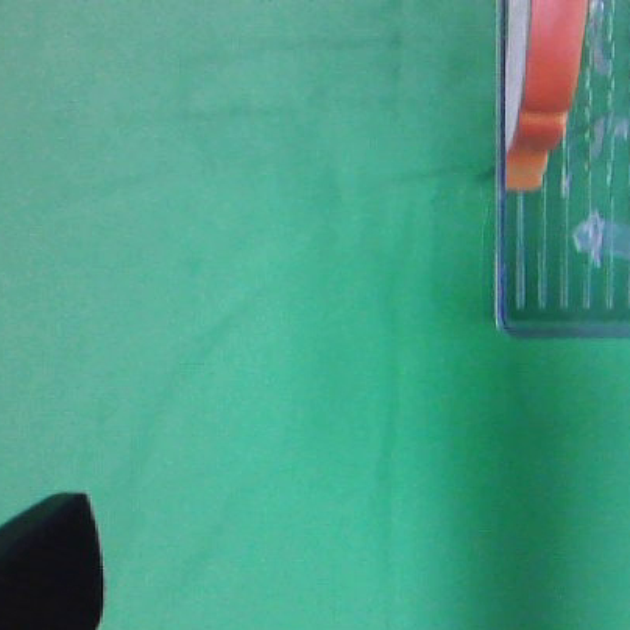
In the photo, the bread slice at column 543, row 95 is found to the right of the gripper.
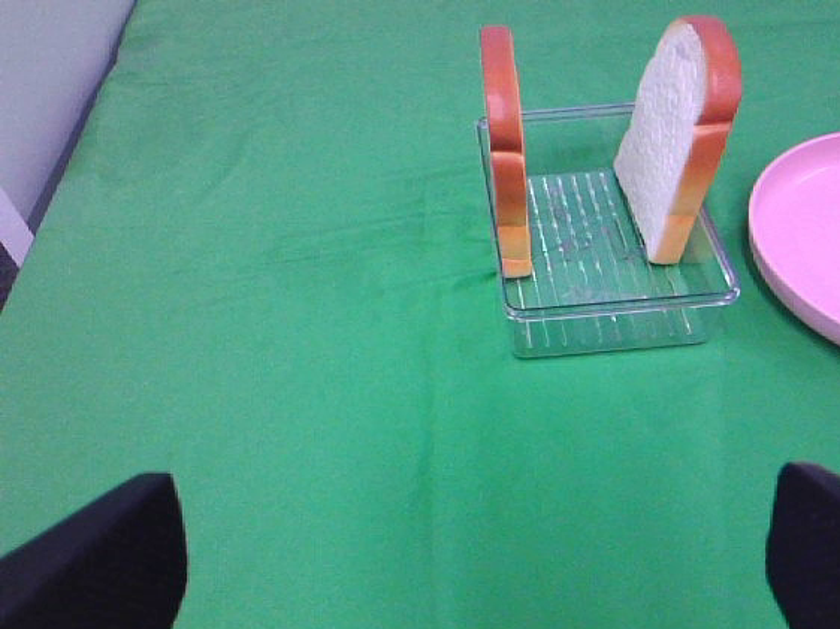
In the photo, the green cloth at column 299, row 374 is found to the left of the gripper.
